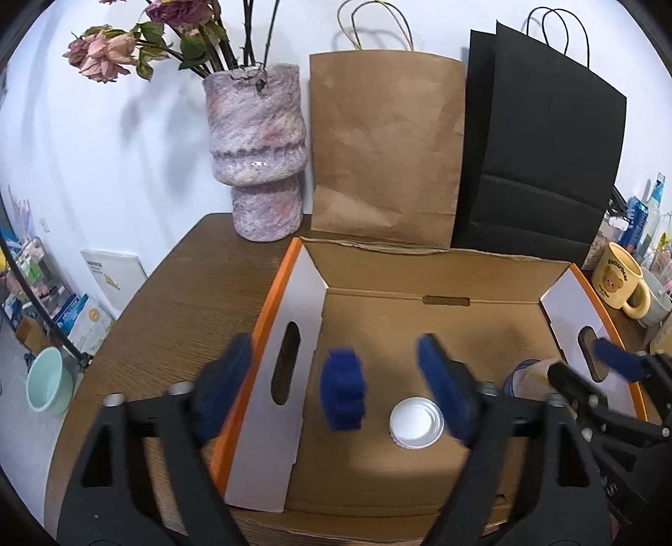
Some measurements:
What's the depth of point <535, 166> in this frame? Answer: 0.229 metres
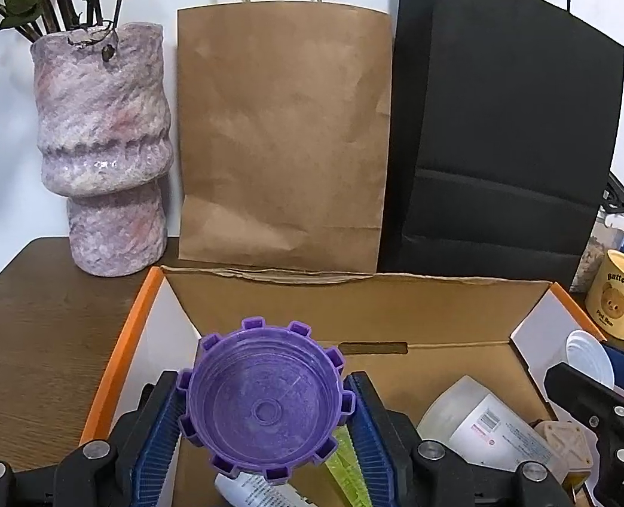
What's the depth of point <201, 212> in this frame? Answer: 0.360 metres
